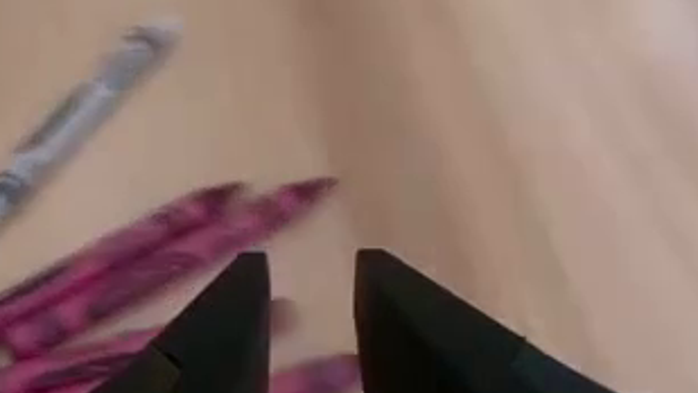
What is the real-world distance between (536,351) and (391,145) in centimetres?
13.9

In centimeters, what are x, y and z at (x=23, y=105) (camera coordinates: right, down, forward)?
(-9.2, -2.6, 19.6)

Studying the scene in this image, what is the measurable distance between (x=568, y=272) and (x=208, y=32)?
0.124 m

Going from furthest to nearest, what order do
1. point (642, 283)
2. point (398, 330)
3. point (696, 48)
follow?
point (696, 48) > point (642, 283) > point (398, 330)

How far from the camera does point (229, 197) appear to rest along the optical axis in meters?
0.190

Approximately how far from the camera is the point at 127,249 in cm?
17.5

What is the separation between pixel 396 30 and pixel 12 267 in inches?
5.35

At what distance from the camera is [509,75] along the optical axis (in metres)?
0.234

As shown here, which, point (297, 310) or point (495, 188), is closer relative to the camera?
point (297, 310)

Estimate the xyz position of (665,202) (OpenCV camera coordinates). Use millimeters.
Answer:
(88, 1, 221)

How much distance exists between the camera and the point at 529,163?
8.60 inches

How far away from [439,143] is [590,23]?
7.7 cm

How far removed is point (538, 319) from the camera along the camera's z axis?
195 millimetres

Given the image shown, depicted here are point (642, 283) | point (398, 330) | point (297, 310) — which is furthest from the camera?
point (642, 283)

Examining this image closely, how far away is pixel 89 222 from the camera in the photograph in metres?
0.183

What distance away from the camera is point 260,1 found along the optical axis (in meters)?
0.231

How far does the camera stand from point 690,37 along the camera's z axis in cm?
25.7

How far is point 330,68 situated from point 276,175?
4.2 centimetres

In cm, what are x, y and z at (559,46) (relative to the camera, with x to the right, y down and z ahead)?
(6.7, -4.9, 24.5)

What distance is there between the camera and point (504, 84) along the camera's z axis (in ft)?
0.762

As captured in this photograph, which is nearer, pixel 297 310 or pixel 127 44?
pixel 297 310

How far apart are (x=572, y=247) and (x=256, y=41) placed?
0.108 meters

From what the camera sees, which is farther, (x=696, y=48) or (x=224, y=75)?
(x=696, y=48)
